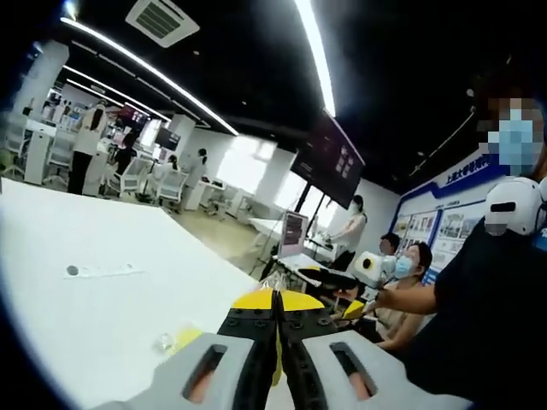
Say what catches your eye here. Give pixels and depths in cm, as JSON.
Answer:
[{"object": "wall monitor", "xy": [330, 159], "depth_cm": 85.4}]

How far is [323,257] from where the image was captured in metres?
1.664

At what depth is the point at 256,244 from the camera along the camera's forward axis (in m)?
3.779

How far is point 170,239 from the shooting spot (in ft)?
2.408

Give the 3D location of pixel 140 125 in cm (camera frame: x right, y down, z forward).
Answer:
(-237.7, -139.2, 225.7)

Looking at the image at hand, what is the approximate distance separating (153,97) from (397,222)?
26.507ft

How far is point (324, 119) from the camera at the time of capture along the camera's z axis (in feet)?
2.426

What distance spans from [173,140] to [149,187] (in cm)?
103.8

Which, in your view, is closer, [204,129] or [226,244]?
[226,244]

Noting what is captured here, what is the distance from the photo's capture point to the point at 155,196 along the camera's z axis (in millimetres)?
2740

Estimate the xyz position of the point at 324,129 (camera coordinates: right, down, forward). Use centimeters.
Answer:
(21.5, -34.6, 76.0)

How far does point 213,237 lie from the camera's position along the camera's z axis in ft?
10.576

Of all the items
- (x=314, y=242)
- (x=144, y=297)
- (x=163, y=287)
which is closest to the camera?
(x=144, y=297)

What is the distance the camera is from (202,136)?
235.77 inches

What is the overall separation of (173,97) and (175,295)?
6.048 m

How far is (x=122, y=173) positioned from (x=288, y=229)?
245.6cm

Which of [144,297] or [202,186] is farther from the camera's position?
[202,186]

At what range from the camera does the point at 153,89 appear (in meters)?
3.602
